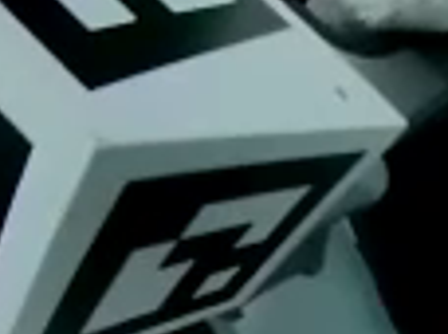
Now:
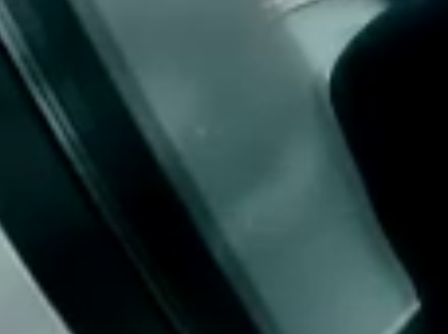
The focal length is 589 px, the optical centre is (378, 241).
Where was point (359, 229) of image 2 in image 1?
[368, 323]
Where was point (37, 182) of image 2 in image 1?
hidden
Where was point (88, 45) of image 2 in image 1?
hidden
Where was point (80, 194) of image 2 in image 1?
hidden
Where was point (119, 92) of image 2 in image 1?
hidden
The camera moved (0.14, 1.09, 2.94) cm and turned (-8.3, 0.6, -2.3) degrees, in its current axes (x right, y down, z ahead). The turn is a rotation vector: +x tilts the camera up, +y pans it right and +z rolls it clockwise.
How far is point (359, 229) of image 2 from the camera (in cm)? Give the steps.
Match in image 1: (368, 323)
Lens distortion: small
Without the rotation = (368, 323) rotated by (8.3, -0.6, 2.3) degrees = (360, 237)
Disparity in y = 237 - 229 = 8 px, too small to triangulate
Depth ~ 82.6 cm
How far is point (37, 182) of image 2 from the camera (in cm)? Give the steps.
Match in image 1: hidden, so can't triangulate
Depth ~ 57.7 cm
